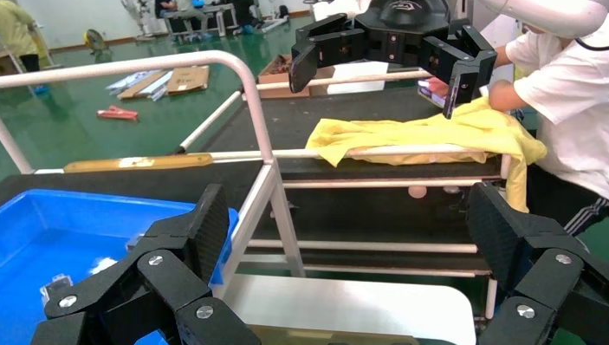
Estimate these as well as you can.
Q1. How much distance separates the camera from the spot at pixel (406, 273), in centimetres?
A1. 134.1

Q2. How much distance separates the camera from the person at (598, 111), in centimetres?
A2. 98.2

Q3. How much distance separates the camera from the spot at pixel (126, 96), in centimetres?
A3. 443.2

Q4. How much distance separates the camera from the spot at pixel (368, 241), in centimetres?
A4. 142.4

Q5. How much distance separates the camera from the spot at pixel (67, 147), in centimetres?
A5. 358.3

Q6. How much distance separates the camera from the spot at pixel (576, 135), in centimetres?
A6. 106.1

